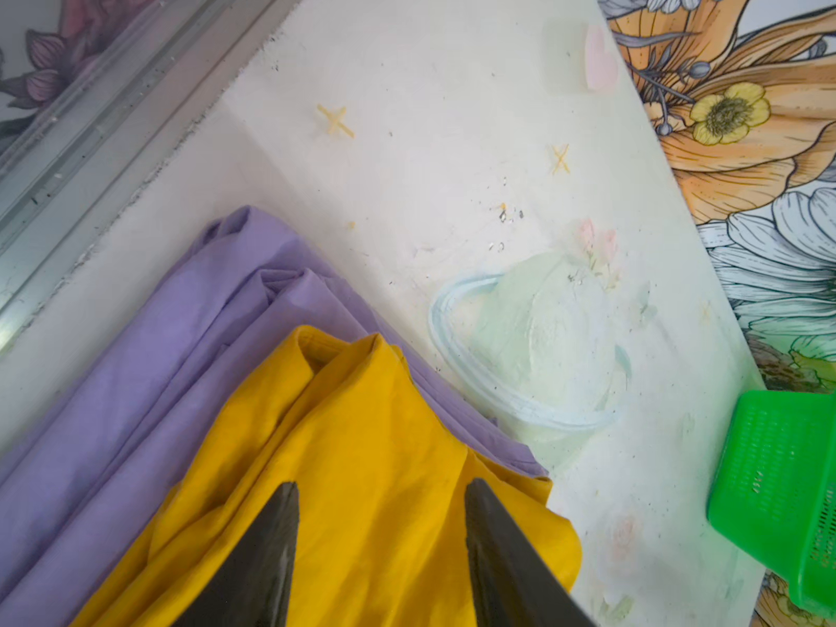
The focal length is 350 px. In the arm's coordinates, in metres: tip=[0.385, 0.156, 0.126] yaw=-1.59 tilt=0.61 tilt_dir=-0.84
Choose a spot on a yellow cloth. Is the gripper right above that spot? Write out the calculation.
Yellow cloth: pixel (328, 421)
Going straight down, the gripper lands at: (322, 432)
Offset right in the picture ≈ 0.003 m
Offset up in the picture ≈ 0.004 m
Picture right, in the arm's axes = (cos(yaw), sin(yaw)) = (cos(-1.59), sin(-1.59)) = (-0.019, -1.000)
Picture up, in the arm's axes = (-sin(yaw), cos(yaw)) = (1.000, -0.019)
Move = offset right × picture right + offset up × picture up = 0.003 × (-0.019, -1.000) + 0.004 × (1.000, -0.019) = (0.004, -0.003) m
Goal = tip + move = (0.385, 0.156) + (0.004, -0.003) = (0.389, 0.153) m
Length of the move = √(0.004² + (-0.003)²) = 0.005 m
Lined up (within 0.02 m)? 0.005 < 0.02, so yes
